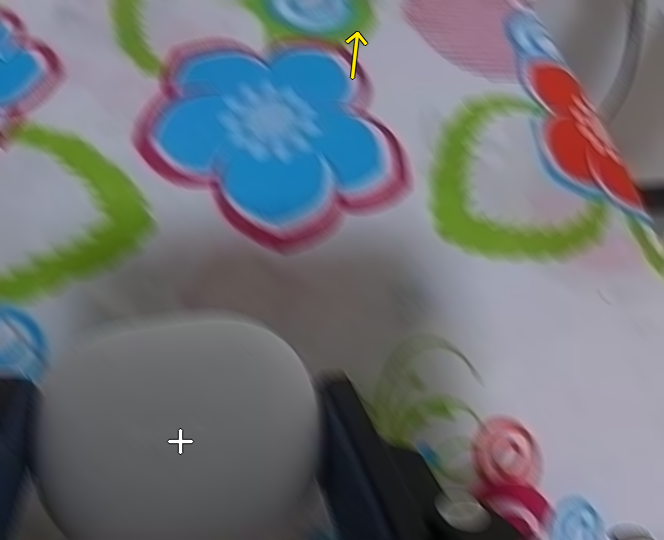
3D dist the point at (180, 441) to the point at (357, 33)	166 mm
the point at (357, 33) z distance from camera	216 mm
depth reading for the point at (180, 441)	101 mm
